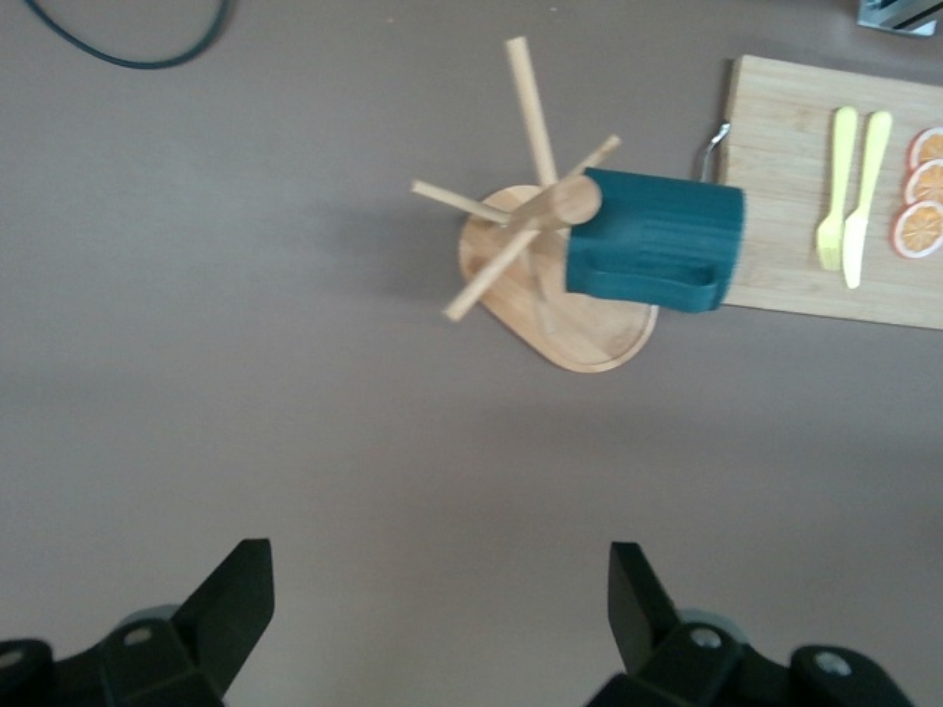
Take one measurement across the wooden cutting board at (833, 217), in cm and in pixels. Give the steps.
Real size ≈ 23.8 cm
Edge pixels: (823, 314), (850, 74)
Size in the image = √((850 − 823)² + (314 − 74)²) = 242 px
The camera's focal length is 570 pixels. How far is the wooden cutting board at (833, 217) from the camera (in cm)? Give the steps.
Depth = focal length × real size ÷ size in the image = 570 × 23.8 ÷ 242 = 56.1 cm
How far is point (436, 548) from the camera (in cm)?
61.4
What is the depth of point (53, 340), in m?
0.548
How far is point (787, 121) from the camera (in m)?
0.562
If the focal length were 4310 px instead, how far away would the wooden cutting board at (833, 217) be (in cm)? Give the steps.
Depth = focal length × real size ÷ size in the image = 4310 × 23.8 ÷ 242 = 423.9 cm
